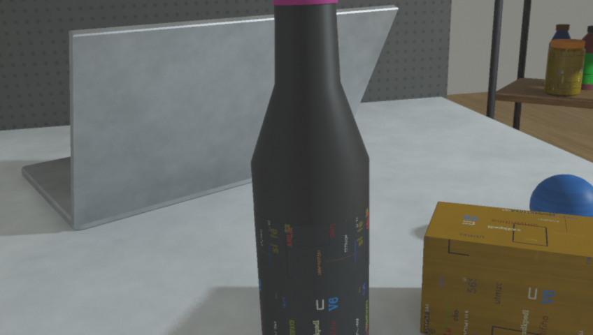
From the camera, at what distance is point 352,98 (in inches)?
25.85

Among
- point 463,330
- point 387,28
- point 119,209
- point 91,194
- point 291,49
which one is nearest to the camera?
point 291,49

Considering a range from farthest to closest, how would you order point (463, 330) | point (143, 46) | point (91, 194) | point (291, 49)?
point (91, 194), point (143, 46), point (463, 330), point (291, 49)

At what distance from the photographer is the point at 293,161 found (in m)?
0.253

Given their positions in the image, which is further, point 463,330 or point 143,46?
point 143,46

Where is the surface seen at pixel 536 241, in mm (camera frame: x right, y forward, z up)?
(143, 331, -44)

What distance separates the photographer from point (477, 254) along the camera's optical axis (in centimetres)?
33.3

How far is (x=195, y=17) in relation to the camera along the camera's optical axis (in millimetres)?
950

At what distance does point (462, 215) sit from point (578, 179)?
6.40 inches

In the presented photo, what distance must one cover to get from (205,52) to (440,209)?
9.54 inches

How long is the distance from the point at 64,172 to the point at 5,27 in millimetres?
375

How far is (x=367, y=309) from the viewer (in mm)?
295

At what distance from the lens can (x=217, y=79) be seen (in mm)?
512

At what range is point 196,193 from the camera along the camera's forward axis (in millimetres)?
609

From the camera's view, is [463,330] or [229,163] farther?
[229,163]

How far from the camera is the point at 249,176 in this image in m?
0.645

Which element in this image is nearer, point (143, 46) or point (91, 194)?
point (143, 46)

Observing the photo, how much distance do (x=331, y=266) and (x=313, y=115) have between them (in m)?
0.074

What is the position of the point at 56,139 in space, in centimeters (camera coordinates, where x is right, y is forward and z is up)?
(-38.2, 88.0, 4.5)

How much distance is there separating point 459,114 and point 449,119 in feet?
0.146

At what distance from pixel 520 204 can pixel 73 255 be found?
43.5 centimetres

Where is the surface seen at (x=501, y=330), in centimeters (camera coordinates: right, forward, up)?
(12.7, 34.3, -10.1)

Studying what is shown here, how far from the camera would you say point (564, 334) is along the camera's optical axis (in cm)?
32.9
